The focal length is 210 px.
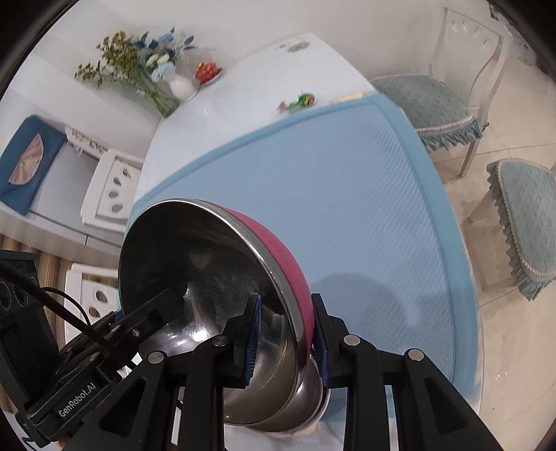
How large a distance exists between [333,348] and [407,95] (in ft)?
2.99

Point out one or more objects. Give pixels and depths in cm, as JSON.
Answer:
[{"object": "mat", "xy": [347, 194], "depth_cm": 25.8}]

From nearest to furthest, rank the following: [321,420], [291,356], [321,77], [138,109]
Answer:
1. [291,356]
2. [321,420]
3. [321,77]
4. [138,109]

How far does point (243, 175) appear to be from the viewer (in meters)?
0.34

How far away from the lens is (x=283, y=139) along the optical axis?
1.078ft

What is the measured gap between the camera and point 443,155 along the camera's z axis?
817 mm

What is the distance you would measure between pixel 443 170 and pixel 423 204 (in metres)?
0.95

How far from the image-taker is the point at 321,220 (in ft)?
0.87

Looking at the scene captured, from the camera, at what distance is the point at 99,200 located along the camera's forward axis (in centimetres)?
52.5

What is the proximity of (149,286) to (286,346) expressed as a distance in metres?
0.10

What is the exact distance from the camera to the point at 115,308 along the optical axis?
0.50 m

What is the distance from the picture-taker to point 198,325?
14.9cm

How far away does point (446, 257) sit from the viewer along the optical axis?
186 mm

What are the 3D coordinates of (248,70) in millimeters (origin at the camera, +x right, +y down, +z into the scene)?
(-102, -571, 518)

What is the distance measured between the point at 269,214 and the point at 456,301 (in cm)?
26.5

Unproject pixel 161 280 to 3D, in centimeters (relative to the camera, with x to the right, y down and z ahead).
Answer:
(-8.1, 2.3, 13.0)

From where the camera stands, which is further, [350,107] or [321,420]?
[350,107]

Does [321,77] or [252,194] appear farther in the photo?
[321,77]
